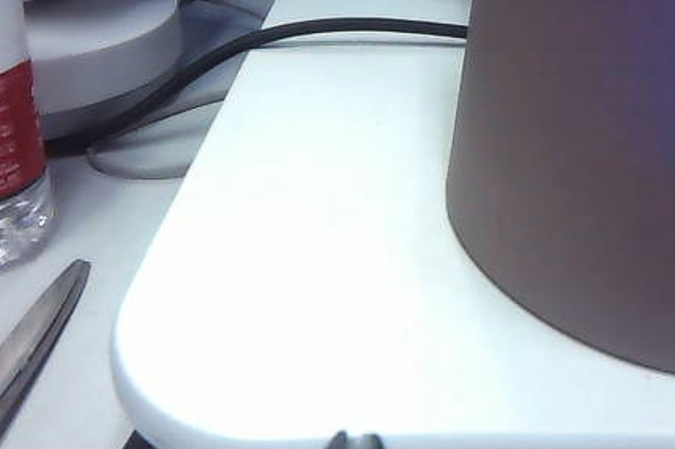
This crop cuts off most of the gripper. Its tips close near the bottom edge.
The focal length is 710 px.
(1) Determine if the white fan seen at column 103, row 18 is positioned left of the end effector.
Solution: Yes
(2) how far forward along the gripper's pointing direction is the white fan seen at column 103, row 18 relative to the finger tips
Answer in mm. Leave out the unit.
Solution: 326
